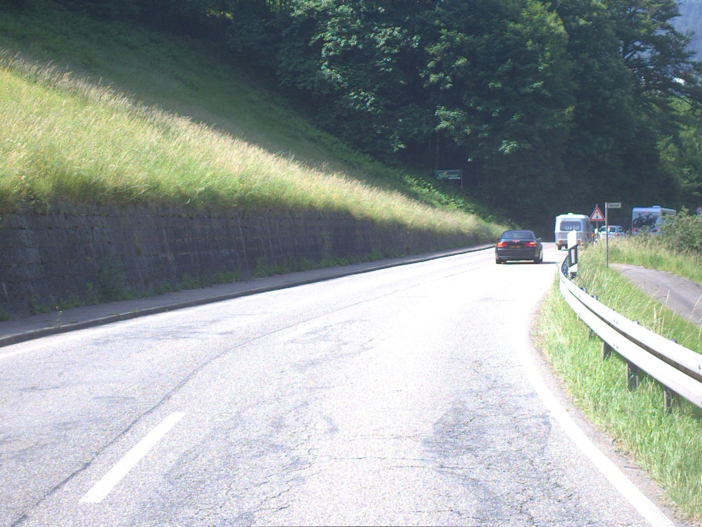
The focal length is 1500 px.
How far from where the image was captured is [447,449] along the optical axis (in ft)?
34.2

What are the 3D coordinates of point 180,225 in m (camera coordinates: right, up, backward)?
(-4.01, 0.88, -35.23)

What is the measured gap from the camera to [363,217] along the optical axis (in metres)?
59.6

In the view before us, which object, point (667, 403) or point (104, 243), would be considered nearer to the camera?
point (667, 403)

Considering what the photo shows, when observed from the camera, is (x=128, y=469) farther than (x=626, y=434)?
No

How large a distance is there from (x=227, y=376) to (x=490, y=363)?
9.96ft

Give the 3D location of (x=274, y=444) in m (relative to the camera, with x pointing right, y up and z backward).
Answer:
(-0.54, -1.26, -10.58)

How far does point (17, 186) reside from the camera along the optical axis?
25.4 metres

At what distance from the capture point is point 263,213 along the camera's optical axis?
4353 centimetres

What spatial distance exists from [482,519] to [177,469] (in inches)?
95.3

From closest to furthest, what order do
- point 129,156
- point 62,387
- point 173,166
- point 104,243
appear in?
point 62,387, point 104,243, point 129,156, point 173,166

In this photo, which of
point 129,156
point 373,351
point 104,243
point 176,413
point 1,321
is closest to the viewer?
point 176,413

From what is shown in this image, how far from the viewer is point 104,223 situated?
98.2ft

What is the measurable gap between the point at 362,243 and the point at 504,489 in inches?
1948

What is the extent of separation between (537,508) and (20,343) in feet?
43.8

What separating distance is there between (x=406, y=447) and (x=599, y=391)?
119 inches

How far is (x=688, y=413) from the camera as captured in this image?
32.2ft

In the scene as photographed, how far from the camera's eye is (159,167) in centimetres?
3474

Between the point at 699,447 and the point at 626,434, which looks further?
the point at 626,434

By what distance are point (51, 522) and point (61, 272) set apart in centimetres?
1937

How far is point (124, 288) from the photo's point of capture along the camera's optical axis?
29811 millimetres

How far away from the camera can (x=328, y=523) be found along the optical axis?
780 centimetres

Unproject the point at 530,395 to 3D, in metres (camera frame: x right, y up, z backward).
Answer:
(1.61, -1.17, -13.52)
